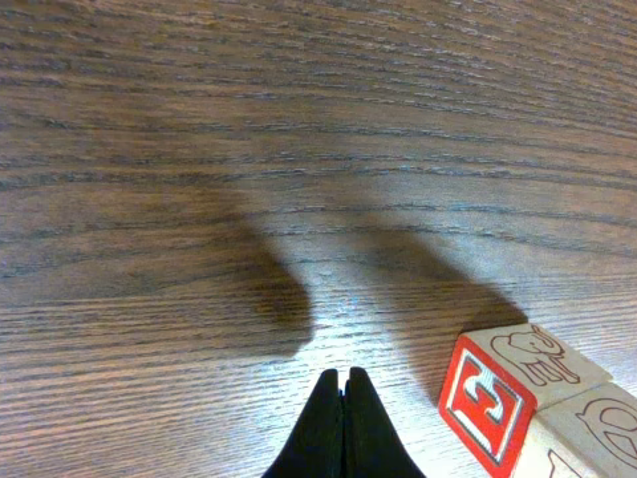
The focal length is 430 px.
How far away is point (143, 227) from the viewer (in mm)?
81

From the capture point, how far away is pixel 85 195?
76mm

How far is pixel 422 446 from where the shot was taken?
0.137 metres

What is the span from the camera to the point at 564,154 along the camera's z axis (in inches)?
4.49

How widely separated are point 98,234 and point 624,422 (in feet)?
0.393

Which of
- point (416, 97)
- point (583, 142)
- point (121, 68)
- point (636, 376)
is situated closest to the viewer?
point (121, 68)

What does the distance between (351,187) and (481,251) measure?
0.149 feet

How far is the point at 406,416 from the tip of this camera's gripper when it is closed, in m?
0.045

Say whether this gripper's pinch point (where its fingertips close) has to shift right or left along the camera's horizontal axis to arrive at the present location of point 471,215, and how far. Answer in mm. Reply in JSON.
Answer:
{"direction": "right", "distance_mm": 34}

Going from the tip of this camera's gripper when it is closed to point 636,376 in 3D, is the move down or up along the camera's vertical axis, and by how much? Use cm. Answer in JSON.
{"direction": "down", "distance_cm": 2.7}

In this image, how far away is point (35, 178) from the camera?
7.3 centimetres

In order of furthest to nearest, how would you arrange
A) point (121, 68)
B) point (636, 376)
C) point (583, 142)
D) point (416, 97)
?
point (636, 376) > point (583, 142) > point (416, 97) > point (121, 68)

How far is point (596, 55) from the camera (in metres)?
0.106

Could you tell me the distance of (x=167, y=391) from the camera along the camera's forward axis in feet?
0.313

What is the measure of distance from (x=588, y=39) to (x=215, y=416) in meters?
0.130

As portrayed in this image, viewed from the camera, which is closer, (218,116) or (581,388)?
(218,116)

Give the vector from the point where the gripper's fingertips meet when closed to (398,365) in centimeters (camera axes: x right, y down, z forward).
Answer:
(1.7, 0.2, 2.5)

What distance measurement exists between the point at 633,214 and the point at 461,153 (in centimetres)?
8.0

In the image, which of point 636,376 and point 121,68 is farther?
point 636,376

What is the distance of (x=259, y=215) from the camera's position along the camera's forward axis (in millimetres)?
89

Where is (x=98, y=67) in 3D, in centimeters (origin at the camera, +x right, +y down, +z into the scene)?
(-3.5, -2.7, 7.0)

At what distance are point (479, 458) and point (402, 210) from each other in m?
0.073

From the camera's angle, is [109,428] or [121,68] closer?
[121,68]

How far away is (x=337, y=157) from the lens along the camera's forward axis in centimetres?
9.0

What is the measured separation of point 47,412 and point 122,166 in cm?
5.2

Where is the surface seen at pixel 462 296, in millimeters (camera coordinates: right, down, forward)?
(41, 16, 119)

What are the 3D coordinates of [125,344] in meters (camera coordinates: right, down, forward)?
(-0.038, 0.021, 0.088)
